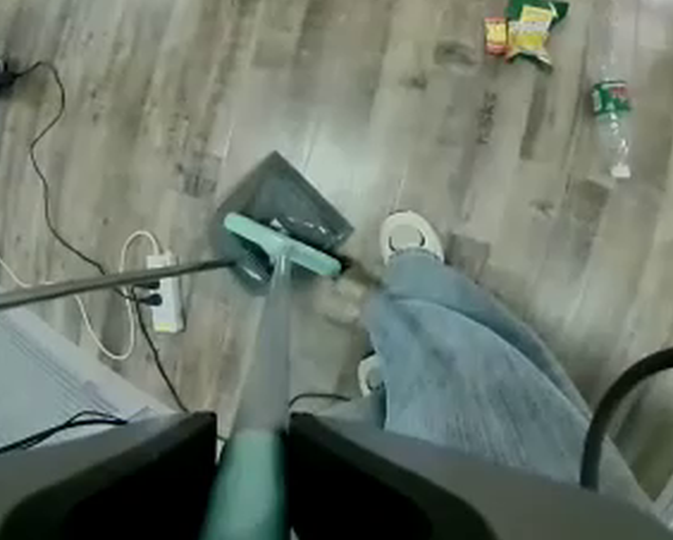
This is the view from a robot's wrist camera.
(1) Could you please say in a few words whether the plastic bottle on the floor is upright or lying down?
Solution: Lying on its side
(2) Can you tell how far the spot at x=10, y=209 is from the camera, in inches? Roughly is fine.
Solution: The camera is separated from the spot at x=10, y=209 by 41 in.
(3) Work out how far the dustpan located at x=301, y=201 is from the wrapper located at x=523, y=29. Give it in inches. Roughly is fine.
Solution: The estimated distance from the wrapper located at x=523, y=29 to the dustpan located at x=301, y=201 is 23 in.
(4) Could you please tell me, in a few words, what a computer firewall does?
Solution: Filters network traffic
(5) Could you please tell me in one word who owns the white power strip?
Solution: Unknown
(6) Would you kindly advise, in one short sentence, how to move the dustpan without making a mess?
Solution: Keep it level and lift it gently by its long handle so nothing spills out.
